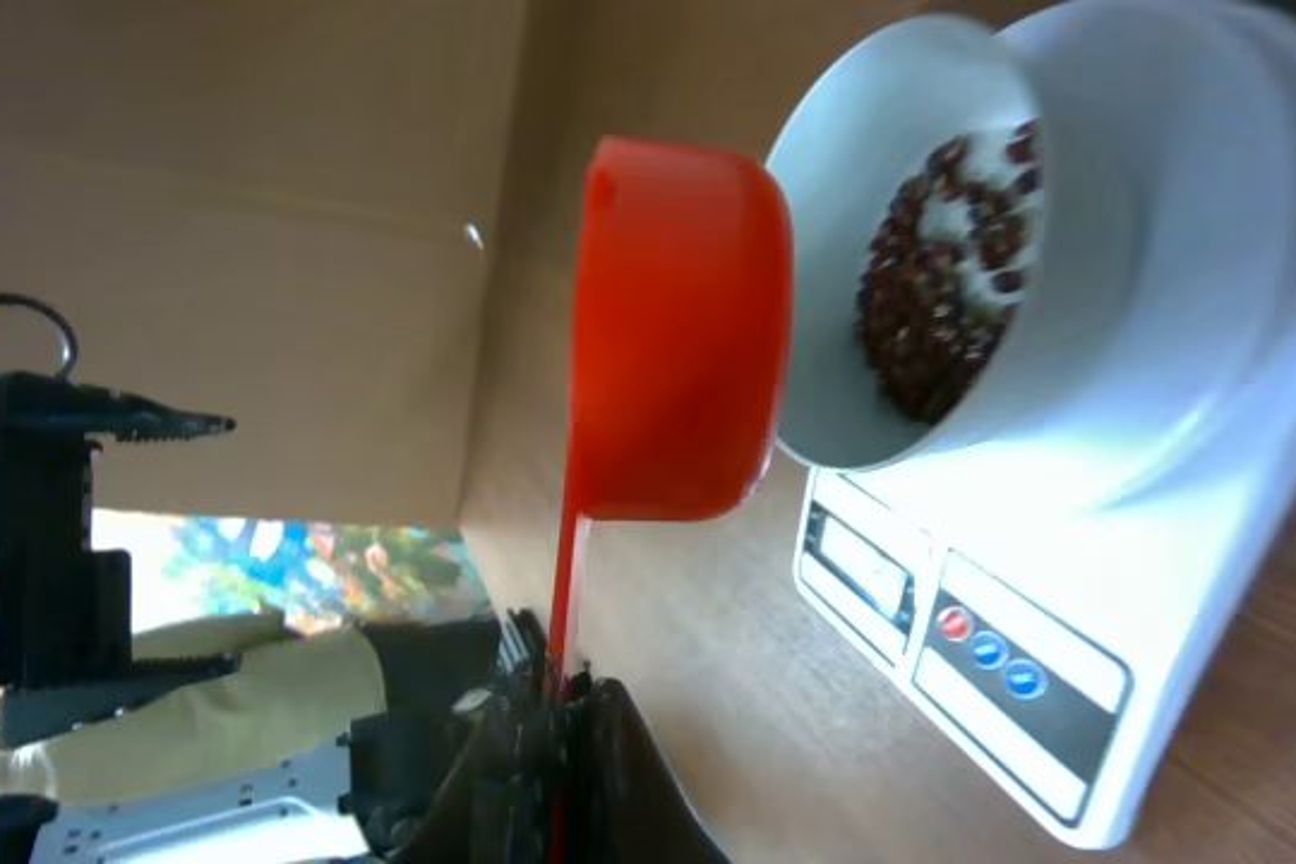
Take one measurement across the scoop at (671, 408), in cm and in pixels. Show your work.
Real size ≈ 2.7 cm
Edges: (572, 401), (773, 416)
Size in pixels = √((773 - 572)² + (416 - 401)²) = 202 px
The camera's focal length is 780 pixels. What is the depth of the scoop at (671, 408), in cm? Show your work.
Distance = focal length · real size / size in pixels = 780 · 2.7 / 202 = 10.4 cm
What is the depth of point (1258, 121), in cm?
16.6
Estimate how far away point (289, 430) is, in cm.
99.3
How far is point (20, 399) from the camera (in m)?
0.302
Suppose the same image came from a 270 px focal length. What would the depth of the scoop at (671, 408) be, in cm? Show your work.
Distance = focal length · real size / size in pixels = 270 · 2.7 / 202 = 3.6 cm
